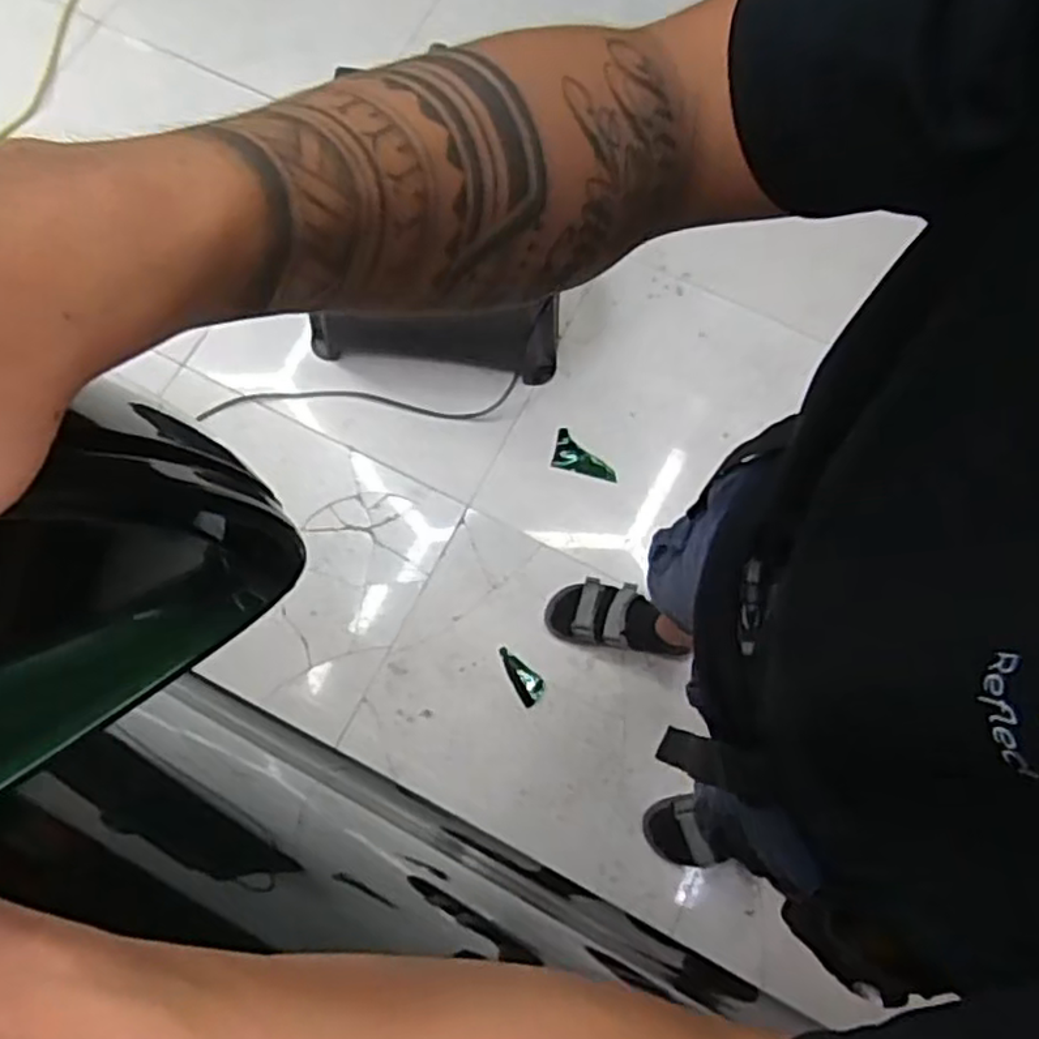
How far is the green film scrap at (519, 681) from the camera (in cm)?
136.7
